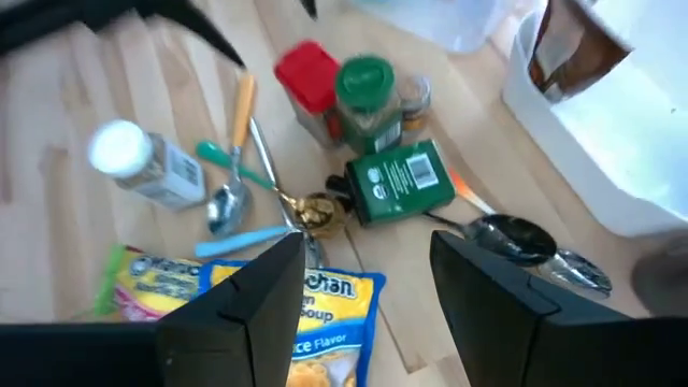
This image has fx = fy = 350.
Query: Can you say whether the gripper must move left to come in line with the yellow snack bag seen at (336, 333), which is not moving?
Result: Yes.
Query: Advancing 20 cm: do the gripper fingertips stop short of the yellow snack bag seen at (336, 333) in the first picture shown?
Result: No.
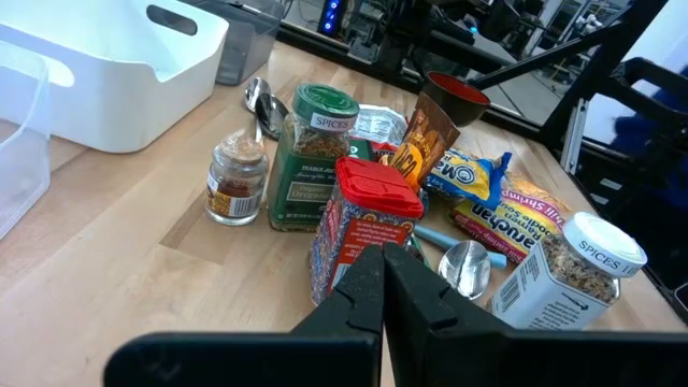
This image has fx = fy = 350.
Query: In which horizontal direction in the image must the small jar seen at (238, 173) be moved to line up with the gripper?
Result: Right.
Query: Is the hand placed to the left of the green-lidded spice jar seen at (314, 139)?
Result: No.
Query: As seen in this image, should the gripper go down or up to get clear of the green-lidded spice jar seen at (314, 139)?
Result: Down.
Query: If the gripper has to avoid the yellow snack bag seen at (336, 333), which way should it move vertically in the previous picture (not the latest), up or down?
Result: Up.
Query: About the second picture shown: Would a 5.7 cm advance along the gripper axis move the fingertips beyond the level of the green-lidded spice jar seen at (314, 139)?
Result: No.
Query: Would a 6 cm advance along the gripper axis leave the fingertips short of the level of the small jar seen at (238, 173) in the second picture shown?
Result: Yes.
